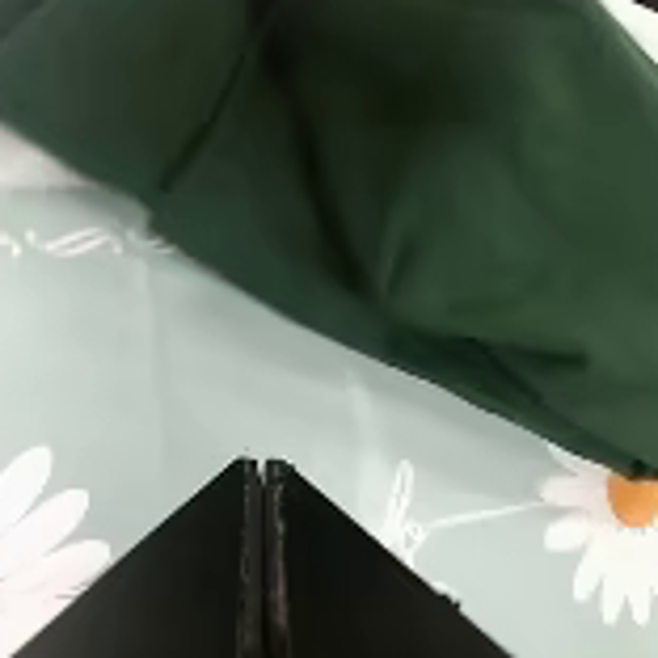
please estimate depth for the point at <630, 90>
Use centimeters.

44

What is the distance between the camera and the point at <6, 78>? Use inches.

13

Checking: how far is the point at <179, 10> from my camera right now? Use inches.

14

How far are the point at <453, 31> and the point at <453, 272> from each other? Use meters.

0.10

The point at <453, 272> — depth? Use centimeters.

38

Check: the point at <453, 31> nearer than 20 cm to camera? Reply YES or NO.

NO.

